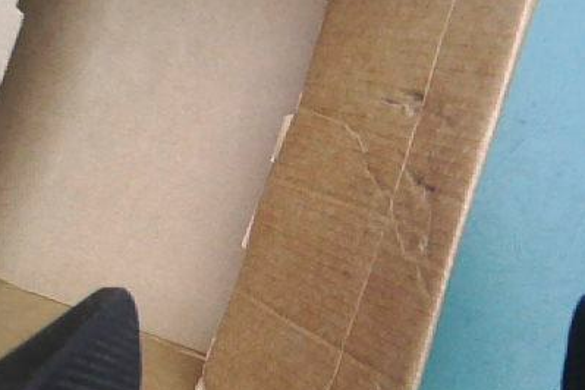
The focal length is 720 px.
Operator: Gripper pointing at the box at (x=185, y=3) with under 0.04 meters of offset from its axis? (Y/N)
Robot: N
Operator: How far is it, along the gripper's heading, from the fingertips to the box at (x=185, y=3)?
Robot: 9.3 inches
